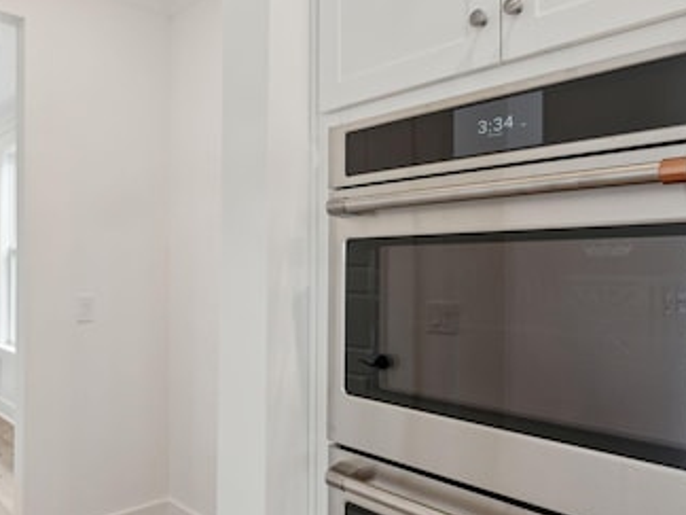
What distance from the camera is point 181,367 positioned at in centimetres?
276

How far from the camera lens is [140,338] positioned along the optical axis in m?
2.70

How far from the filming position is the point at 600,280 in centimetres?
93

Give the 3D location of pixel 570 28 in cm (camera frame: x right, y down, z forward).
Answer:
(34, -35, 97)

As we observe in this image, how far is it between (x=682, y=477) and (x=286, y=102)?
0.97 meters

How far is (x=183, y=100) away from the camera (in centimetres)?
275

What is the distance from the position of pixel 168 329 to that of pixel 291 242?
1.74 m

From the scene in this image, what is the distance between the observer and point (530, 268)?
3.30 feet

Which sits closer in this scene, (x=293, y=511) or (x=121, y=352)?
(x=293, y=511)

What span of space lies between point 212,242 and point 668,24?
202 centimetres

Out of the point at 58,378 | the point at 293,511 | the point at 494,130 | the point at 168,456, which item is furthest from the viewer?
the point at 168,456

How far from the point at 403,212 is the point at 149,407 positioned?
2.07 meters

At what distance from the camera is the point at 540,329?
99 cm

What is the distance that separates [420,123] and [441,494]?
2.26 feet

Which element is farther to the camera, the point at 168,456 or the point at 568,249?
the point at 168,456

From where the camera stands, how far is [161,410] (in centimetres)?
279

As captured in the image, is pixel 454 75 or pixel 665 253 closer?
pixel 665 253

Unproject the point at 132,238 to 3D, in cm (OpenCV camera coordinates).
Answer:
(-101, -9, 267)

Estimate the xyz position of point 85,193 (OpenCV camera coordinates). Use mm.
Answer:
(-1161, -284, 2481)

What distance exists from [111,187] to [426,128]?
6.22 ft

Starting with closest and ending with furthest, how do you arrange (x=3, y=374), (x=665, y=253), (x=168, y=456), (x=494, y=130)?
1. (x=665, y=253)
2. (x=494, y=130)
3. (x=168, y=456)
4. (x=3, y=374)

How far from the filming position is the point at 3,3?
222cm

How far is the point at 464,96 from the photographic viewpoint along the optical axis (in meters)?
1.10
